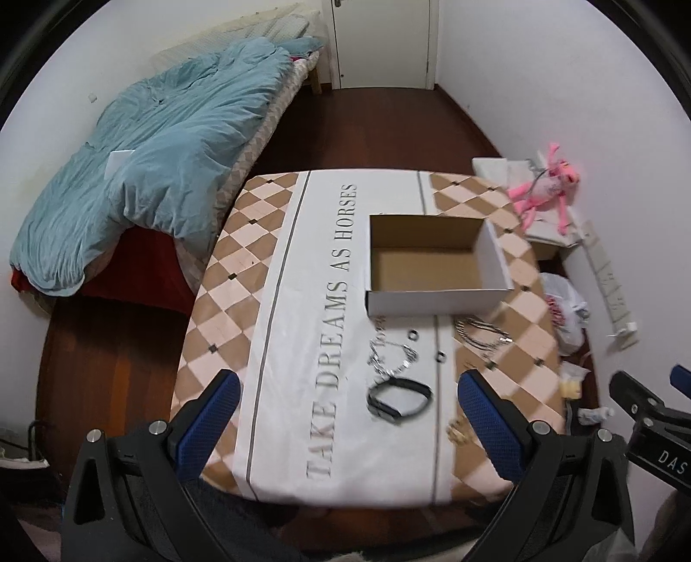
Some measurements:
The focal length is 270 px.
**How much distance separates the camera from pixel column 340, row 317? Round it. Write numbers in words.**
Thirty-six centimetres

**Tell me which of pixel column 408, row 512 and pixel column 225, row 474 is more distant from the lens.**
Pixel column 408, row 512

**Which is more close to camera, pixel column 549, row 200 or pixel column 513, row 126?**
Pixel column 549, row 200

